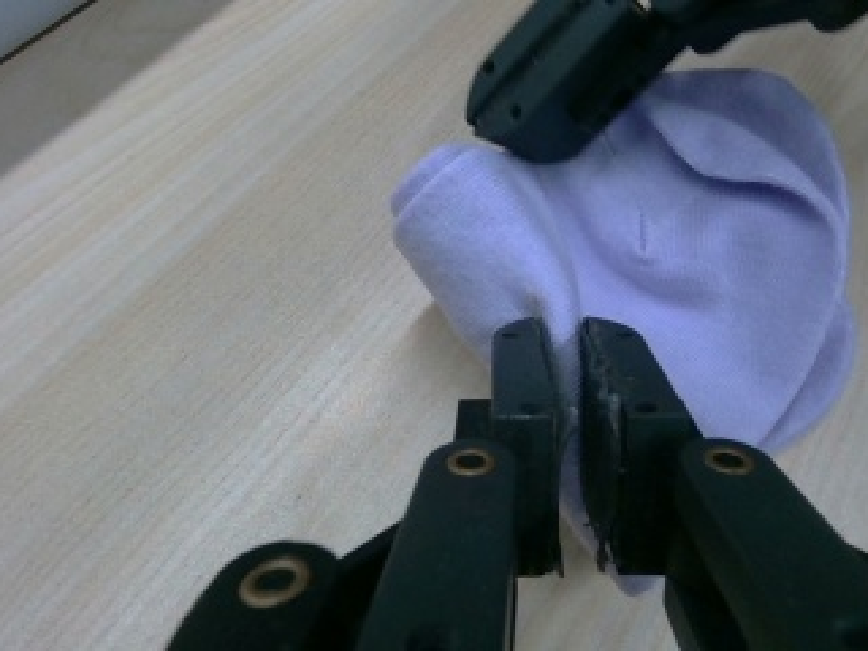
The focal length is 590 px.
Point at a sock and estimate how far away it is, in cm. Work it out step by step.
Position in the image: (698, 245)
Opposite edges: (419, 275), (847, 257)
Apparent span = sqrt((847 - 419)**2 + (275 - 257)**2) = 428 px
Physical span ~ 8.3 cm
Distance = focal length * physical span / apparent span = 590 * 8.3 / 428 = 11.4 cm
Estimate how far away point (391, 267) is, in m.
0.145
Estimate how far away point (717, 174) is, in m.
0.116
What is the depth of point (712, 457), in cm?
6.8
